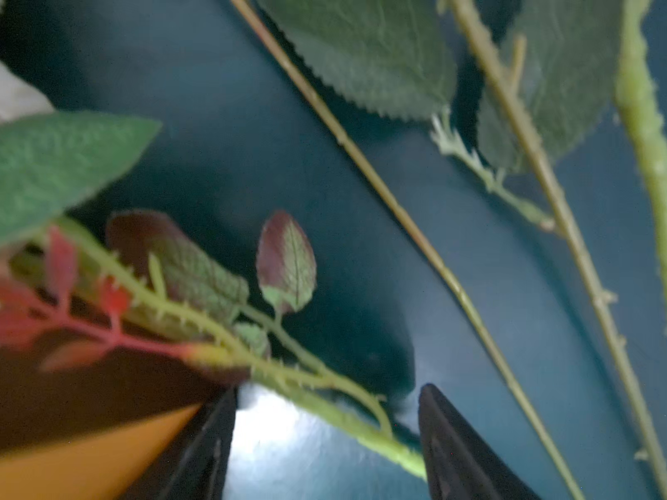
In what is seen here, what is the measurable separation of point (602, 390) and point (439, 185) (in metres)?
0.104

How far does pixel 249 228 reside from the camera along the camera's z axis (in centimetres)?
9.3

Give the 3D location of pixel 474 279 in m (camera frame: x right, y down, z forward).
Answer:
(0.051, 0.010, 0.106)

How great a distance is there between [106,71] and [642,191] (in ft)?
0.620

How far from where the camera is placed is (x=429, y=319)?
10.6cm

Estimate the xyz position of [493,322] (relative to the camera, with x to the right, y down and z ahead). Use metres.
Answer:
(0.060, 0.025, 0.110)

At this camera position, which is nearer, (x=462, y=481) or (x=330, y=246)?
(x=462, y=481)

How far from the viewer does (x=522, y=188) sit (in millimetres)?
103

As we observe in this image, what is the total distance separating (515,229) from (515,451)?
0.276ft

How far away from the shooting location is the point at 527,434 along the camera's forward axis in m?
0.118

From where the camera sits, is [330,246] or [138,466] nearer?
[138,466]

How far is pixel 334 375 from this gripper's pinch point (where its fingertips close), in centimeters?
1.2

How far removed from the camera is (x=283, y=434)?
0.105 m

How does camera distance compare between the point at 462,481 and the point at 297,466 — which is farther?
the point at 297,466

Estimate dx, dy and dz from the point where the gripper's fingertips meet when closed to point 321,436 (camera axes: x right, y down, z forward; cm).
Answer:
(0.1, 1.8, 1.2)

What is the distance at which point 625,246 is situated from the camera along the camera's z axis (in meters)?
0.112

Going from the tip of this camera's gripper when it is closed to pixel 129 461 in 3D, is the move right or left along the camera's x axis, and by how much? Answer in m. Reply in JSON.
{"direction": "left", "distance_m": 0.038}

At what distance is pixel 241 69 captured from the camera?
8.6 centimetres

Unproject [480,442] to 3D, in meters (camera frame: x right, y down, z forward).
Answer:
(0.036, 0.045, 0.072)

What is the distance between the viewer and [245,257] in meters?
0.094

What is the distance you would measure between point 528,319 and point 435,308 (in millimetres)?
37

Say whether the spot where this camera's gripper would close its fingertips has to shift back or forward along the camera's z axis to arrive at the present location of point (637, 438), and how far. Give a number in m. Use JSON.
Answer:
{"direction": "forward", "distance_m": 0.030}

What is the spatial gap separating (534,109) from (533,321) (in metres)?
0.071

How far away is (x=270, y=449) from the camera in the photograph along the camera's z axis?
0.105 m
